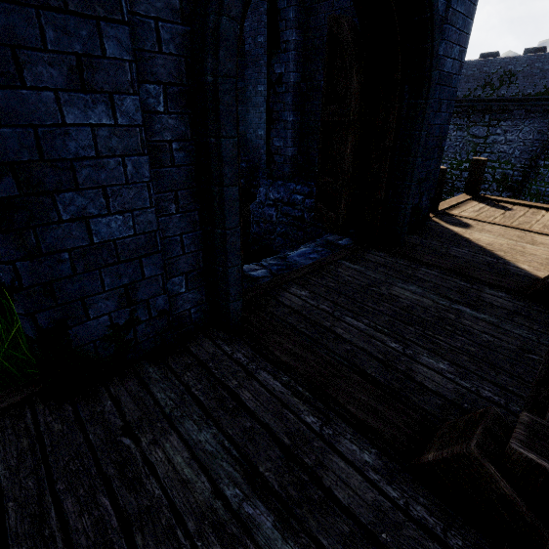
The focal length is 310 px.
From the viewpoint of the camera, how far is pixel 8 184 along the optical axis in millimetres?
1726

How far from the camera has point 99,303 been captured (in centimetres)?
231

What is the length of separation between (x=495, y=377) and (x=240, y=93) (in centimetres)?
1233

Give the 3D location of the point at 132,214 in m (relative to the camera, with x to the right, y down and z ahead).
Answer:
(-1.03, -0.44, 2.24)

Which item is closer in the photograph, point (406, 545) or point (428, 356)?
point (406, 545)

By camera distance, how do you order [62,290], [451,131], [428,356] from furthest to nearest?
[451,131]
[428,356]
[62,290]

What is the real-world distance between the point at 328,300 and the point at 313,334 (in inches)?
26.9

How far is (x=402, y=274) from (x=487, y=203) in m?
6.22

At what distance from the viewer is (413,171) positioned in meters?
4.59

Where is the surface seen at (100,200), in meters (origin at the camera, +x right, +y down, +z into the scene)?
(-1.16, -0.49, 2.07)

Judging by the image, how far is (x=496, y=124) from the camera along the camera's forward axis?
22317 mm

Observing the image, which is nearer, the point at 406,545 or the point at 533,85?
the point at 406,545

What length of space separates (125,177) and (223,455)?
1.93 metres

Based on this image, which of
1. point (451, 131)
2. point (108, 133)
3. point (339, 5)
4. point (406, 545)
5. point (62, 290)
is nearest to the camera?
point (406, 545)

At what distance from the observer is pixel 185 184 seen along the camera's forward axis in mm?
2478

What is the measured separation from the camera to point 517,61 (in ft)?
65.8

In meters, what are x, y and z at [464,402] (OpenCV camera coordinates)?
(1.43, 0.96, 2.40)

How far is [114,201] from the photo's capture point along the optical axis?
2.13 meters

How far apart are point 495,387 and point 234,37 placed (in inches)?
129

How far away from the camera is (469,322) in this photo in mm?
3313

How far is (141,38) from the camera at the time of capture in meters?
1.92

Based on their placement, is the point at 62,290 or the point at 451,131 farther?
the point at 451,131

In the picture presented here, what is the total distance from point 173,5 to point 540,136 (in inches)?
1092
